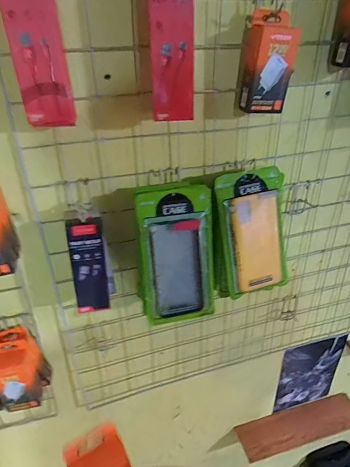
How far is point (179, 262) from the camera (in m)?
0.52
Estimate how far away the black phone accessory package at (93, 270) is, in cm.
51.7
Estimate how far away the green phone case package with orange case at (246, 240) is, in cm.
56.4
